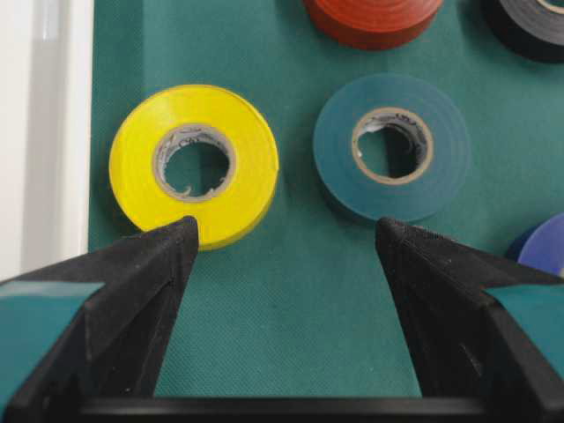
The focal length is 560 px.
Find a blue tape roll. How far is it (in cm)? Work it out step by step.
Pixel: (376, 101)
Edge pixels: (314, 147), (470, 147)
Apparent size = 470 − 314 = 156 px
Actual size ≈ 7.0 cm
Depth = focal length × actual size / apparent size = 560 × 7.0 / 156 = 25.1 cm
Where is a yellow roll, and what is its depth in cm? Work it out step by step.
Pixel: (185, 115)
Edge pixels: (115, 136), (274, 191)
Apparent size = √((274 − 115)² + (191 − 136)²) = 168 px
Actual size ≈ 7.4 cm
Depth = focal length × actual size / apparent size = 560 × 7.4 / 168 = 24.7 cm
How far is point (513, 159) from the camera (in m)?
0.268
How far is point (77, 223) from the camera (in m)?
0.213
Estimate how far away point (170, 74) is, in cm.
27.3
